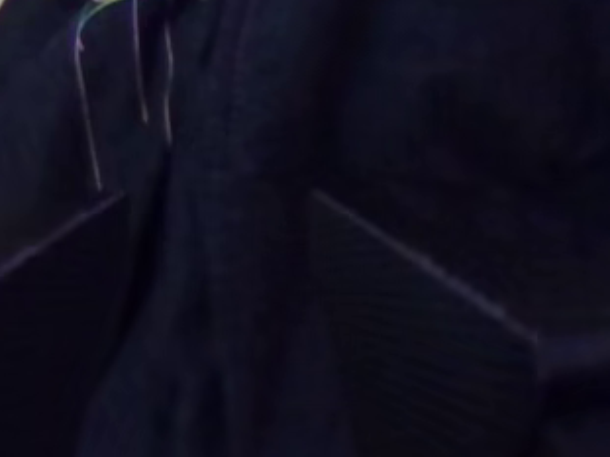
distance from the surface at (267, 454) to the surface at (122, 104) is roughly 123 mm
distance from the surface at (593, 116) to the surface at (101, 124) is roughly 148 mm
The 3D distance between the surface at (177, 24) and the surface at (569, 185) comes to 126 mm.
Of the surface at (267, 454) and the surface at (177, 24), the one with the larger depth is the surface at (267, 454).
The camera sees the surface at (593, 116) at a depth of 182 mm.
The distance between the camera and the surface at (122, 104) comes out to 197 mm.
